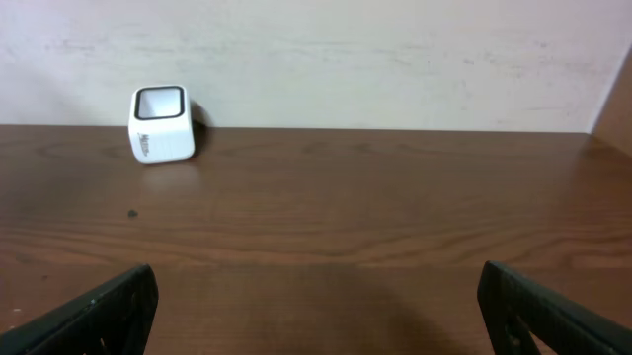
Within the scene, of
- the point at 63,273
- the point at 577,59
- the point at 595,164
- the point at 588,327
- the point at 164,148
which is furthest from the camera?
the point at 577,59

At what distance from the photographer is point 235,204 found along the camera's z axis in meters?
0.403

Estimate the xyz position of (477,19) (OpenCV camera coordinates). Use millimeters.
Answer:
(263, -252, 509)

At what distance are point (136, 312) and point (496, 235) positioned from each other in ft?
1.232

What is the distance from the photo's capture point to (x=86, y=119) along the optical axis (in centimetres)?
60.5

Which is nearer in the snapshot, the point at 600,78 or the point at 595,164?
the point at 595,164

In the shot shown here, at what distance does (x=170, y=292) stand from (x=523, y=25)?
0.627 meters

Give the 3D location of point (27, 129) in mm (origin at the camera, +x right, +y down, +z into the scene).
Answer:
(-535, -87, 594)

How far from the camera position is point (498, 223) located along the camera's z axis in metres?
0.376

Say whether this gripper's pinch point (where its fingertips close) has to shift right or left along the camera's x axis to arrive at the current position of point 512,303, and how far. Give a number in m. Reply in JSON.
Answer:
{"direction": "right", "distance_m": 0.050}

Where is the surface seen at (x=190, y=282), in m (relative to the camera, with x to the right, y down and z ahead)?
(-0.114, 0.099, 0.297)

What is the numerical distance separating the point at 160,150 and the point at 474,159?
487mm

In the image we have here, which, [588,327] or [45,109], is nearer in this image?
[588,327]

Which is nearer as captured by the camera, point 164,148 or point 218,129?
point 164,148

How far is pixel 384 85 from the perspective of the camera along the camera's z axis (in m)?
0.566

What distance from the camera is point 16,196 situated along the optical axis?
41.1 centimetres

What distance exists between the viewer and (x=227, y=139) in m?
0.568

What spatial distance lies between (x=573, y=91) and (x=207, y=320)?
68.7 cm

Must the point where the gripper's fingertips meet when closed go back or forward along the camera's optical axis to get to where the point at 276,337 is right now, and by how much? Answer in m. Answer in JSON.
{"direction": "forward", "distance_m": 0.157}

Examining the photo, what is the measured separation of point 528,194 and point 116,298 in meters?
0.488

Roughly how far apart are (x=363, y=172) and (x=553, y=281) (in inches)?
10.01

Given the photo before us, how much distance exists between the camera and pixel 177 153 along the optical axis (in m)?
0.483

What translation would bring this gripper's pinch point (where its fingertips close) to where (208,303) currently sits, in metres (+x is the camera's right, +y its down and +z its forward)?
(-0.091, 0.076, 0.183)

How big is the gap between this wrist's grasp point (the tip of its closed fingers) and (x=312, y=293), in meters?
0.206

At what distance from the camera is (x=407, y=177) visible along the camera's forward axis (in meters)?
0.461

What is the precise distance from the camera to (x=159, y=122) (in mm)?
462

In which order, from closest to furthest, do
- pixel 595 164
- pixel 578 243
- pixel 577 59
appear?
pixel 578 243, pixel 595 164, pixel 577 59
